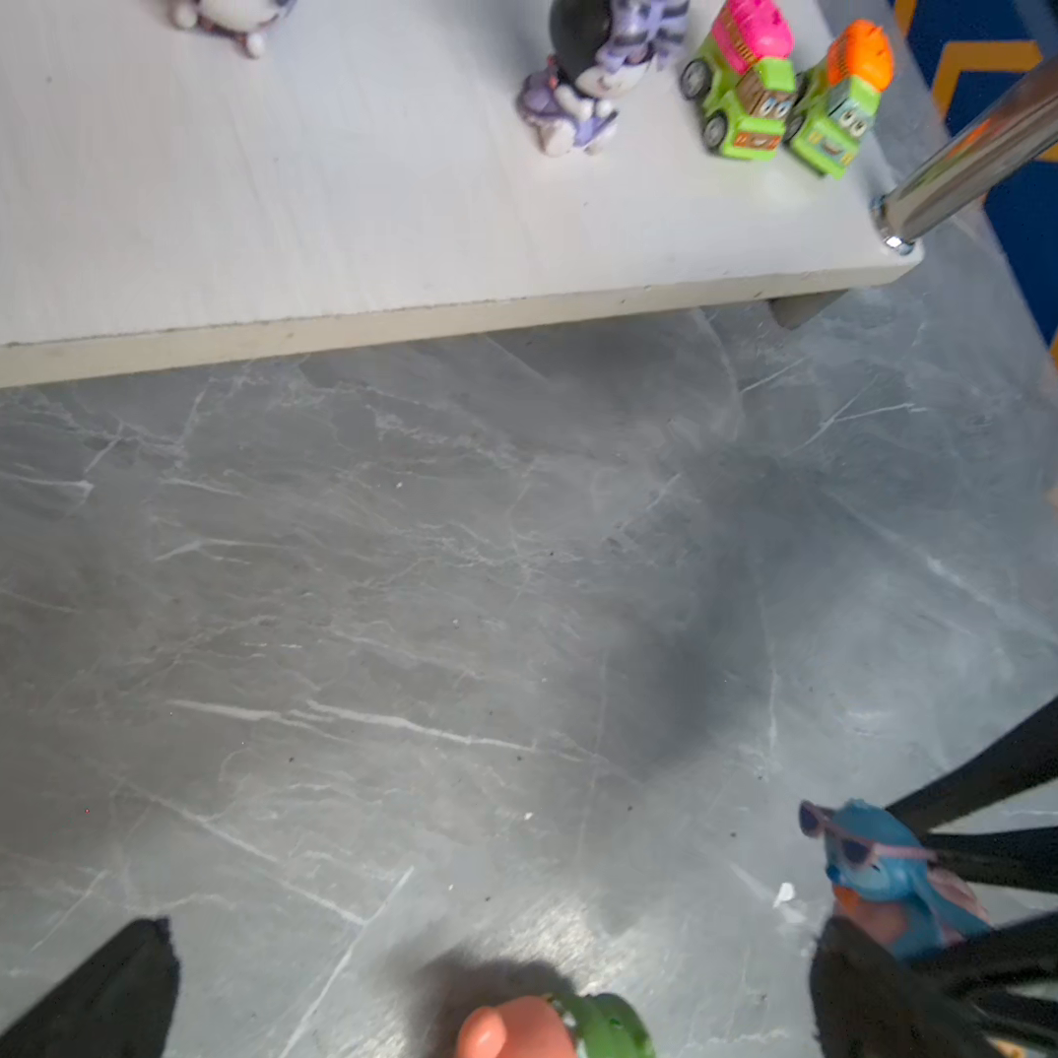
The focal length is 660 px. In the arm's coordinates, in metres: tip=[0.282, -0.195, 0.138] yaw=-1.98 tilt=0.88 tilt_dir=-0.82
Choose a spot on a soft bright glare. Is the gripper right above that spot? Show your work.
Soft bright glare: at (555, 917)
Spot straight below the gripper: (306, 884)
Error right in the picture: about 0.088 m
Error up in the picture: about -0.014 m
Picture right, in the arm's axes = (cos(yaw), sin(yaw)) = (cos(-1.98), sin(-1.98)) = (-0.398, -0.917)
Picture up, in the arm's axes = (-sin(yaw), cos(yaw)) = (0.917, -0.398)
Move = error right * picture right + error up * picture up = 0.088 * (-0.398, -0.917) + (-0.014) * (0.917, -0.398) = (-0.048, -0.075) m
Goal = tip + move = (0.282, -0.195) + (-0.048, -0.075) = (0.234, -0.270) m
Length of the move = sqrt((-0.048)^2 + (-0.075)^2) = 0.089 m
Lined up (within 0.02 m)? 0.089 >= 0.02, so no
